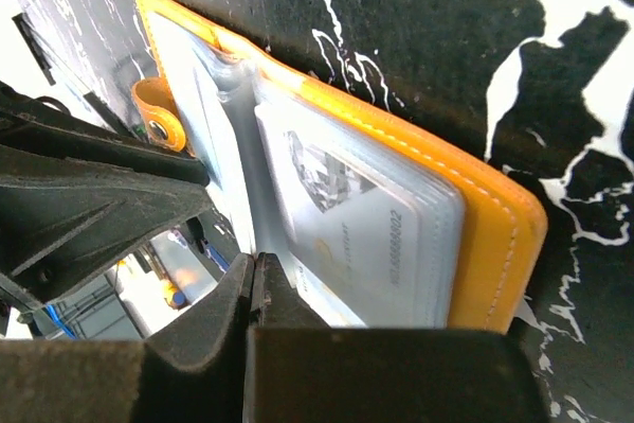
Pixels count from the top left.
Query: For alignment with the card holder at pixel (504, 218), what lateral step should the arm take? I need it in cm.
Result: right by 4.3
